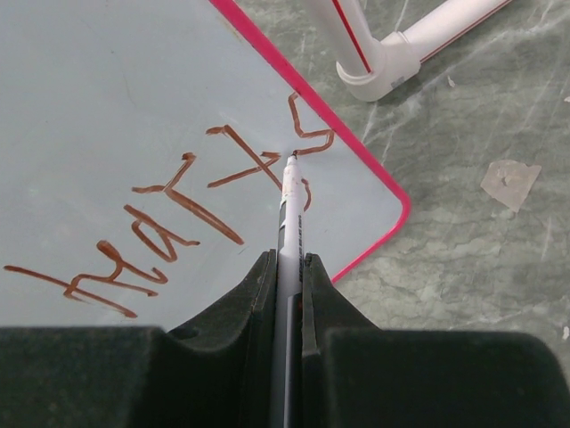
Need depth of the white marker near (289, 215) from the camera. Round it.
15 centimeters

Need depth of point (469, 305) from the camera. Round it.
26 centimeters

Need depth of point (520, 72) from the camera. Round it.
26 centimeters

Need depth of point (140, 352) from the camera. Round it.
3 centimeters

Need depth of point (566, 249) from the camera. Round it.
24 centimeters

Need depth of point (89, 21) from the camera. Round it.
13 centimeters

